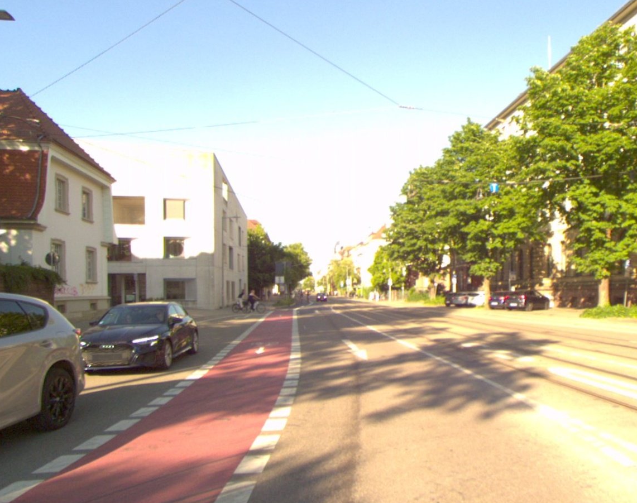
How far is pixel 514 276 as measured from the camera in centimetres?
4250

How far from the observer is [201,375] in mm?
10831

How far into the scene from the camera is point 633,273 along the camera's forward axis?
29623mm

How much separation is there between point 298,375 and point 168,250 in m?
38.5

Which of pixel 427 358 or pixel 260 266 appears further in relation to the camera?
pixel 260 266

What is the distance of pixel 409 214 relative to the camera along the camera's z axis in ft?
180

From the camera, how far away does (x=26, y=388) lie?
19.5 feet

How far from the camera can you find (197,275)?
45979mm

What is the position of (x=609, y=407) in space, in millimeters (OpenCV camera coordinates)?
(4027, 2142, 6335)

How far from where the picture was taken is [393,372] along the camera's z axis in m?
9.94

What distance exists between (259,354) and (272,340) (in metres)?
4.23

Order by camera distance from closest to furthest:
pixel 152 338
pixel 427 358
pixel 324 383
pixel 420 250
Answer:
pixel 324 383 < pixel 152 338 < pixel 427 358 < pixel 420 250

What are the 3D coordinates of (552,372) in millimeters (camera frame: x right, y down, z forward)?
(4674, 2379, 9347)

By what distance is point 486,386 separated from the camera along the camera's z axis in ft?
26.7

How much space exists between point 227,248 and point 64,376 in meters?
47.8

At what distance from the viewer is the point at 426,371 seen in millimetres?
10070

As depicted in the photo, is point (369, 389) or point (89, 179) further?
point (89, 179)

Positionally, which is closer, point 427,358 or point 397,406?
point 397,406

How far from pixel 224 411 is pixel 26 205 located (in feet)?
63.3

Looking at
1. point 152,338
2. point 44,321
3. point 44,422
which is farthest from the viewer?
point 152,338

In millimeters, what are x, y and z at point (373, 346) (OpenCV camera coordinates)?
(1696, 2808, 14659)

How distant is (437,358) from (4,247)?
62.9 feet

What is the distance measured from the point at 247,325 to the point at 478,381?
18.0 metres
